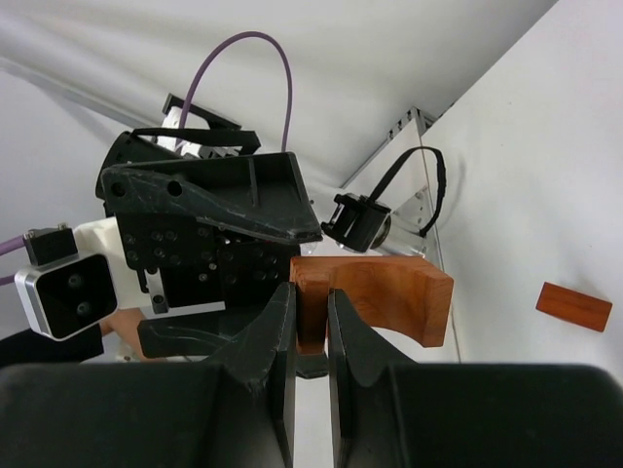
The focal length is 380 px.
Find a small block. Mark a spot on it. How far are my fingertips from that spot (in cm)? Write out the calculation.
Where the fingertips would meet: at (311, 294), depth ≈ 14.9 cm
Small block: at (576, 307), depth ≈ 36.4 cm
Ahead = object depth − fingertip depth = 36.4 − 14.9 = 21.5 cm
Right of the fingertips ≈ 25.1 cm
Down from the fingertips ≈ 4.5 cm
Straight-line distance = √(ahead² + right² + down²) = √(21.5² + 25.1² + 4.5²) = 33.4 cm
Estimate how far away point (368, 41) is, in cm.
72.3
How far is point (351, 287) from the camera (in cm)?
15.4
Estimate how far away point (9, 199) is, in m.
1.126
